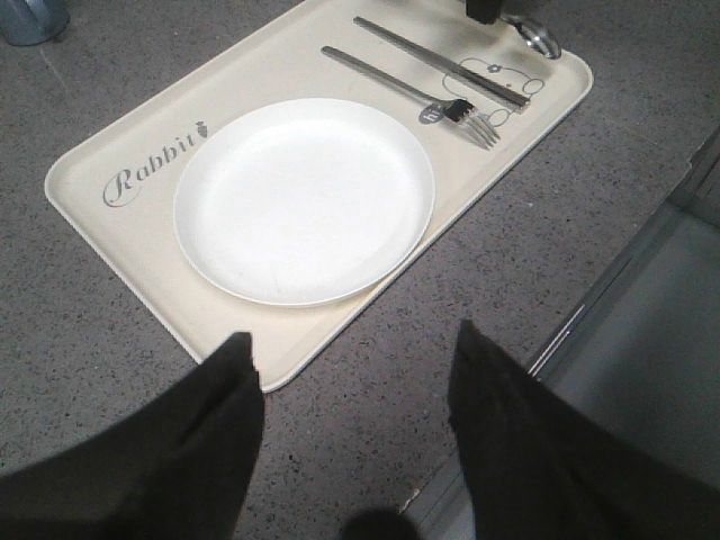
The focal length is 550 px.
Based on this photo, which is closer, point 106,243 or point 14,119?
point 106,243

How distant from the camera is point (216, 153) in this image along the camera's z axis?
1.379 feet

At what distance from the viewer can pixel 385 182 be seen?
1.326ft

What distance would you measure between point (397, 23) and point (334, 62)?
0.249ft

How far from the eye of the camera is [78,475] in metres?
0.067

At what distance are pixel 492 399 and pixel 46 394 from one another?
33.0 centimetres

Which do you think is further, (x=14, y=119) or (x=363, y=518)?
(x=14, y=119)

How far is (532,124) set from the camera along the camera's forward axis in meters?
0.431

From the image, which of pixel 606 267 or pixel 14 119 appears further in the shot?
pixel 14 119

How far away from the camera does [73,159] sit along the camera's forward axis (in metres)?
0.436

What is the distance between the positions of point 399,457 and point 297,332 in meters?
0.097

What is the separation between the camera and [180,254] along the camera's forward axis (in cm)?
38.8

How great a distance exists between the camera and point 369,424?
0.315 m

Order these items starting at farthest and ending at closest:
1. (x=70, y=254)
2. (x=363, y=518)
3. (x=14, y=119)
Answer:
(x=14, y=119) → (x=70, y=254) → (x=363, y=518)

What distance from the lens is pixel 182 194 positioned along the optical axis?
0.396m

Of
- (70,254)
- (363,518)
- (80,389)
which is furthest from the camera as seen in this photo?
(70,254)

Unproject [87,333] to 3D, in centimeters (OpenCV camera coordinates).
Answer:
(-17.8, 5.8, 36.1)

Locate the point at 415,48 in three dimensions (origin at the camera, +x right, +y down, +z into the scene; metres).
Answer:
(0.048, -0.173, 0.489)

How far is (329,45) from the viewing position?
0.503 m

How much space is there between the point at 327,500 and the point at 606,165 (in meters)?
0.297

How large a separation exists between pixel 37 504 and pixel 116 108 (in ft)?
1.564

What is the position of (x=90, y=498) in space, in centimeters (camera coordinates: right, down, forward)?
(-3.0, 2.9, 6.3)
